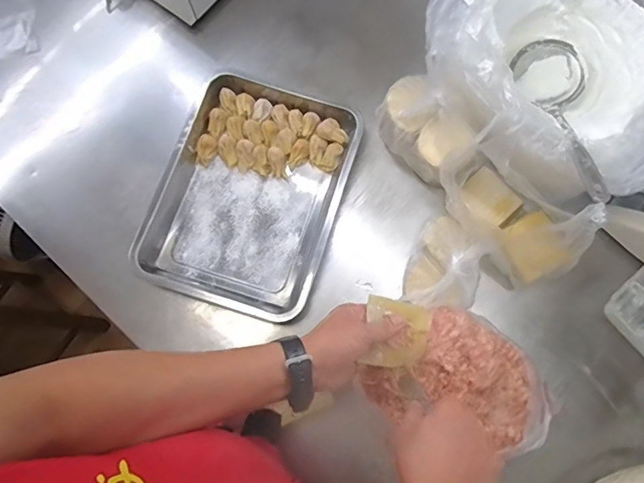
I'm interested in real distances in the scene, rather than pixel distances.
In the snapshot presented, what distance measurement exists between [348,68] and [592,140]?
39.8cm

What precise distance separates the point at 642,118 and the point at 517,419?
1.296 ft

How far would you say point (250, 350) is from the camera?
1.578 ft

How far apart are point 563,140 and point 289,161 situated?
38.4cm

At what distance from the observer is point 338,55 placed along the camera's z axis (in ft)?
2.621

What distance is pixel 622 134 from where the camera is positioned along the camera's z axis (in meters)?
0.555

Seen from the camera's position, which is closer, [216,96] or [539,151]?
[539,151]

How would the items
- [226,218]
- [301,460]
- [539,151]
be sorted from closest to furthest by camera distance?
[539,151] → [301,460] → [226,218]

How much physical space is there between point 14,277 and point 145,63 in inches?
35.24

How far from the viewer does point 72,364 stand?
398 mm

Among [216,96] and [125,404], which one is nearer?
[125,404]

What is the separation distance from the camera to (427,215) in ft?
2.380

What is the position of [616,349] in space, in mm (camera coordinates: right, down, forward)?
(431, 158, 675)

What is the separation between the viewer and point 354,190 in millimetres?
739

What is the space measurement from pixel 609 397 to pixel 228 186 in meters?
0.636

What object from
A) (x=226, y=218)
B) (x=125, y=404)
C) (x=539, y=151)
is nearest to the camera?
(x=125, y=404)

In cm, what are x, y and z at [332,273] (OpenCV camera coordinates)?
(1.6, 4.8, 70.6)

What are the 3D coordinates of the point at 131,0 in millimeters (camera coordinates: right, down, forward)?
(-319, -406, 831)

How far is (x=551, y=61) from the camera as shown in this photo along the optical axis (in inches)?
26.01

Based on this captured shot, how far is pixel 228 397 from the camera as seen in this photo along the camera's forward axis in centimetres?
45.2

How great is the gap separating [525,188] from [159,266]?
1.699 ft

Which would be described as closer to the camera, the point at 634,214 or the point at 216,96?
the point at 634,214

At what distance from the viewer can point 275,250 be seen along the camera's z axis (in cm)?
71.4
